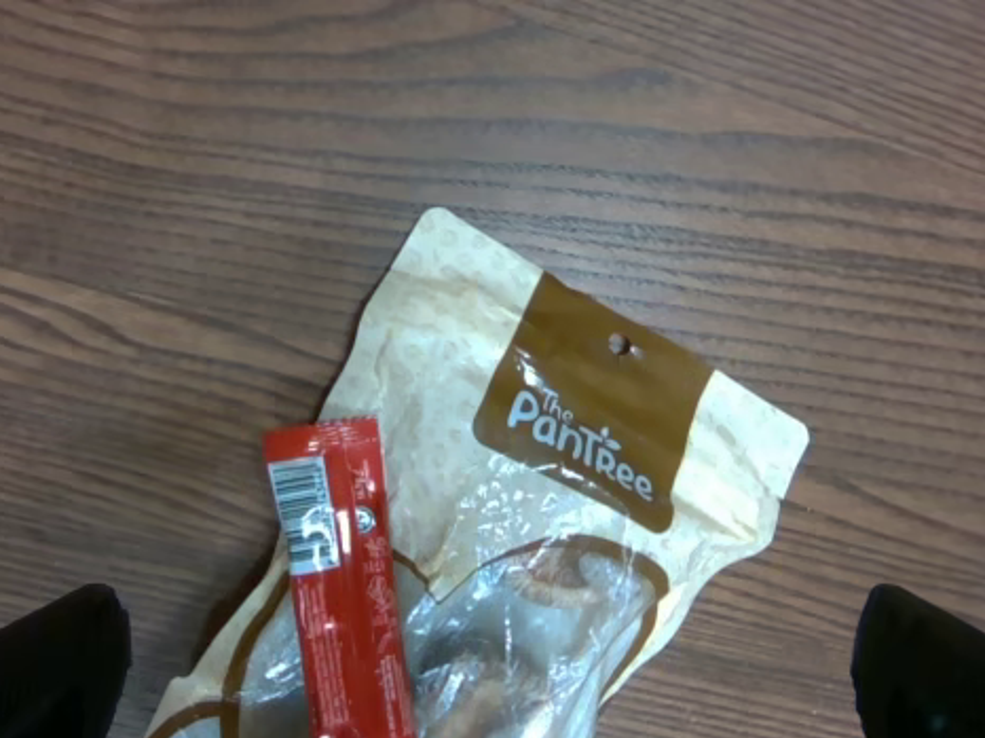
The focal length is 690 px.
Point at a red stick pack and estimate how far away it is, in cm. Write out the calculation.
Location: (324, 457)
Edge pixels: (295, 600), (393, 588)
Size in pixels = sqrt((393 - 295)^2 + (600 - 588)^2) = 99 px
Physical size: about 2.8 cm
Distance from the camera = focal length * physical size / size in pixels = 690 * 2.8 / 99 = 19.5 cm
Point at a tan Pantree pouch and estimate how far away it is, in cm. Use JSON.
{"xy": [592, 462], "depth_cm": 20.7}
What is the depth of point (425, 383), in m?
0.204
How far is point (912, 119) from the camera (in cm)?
24.7
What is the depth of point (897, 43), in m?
0.245
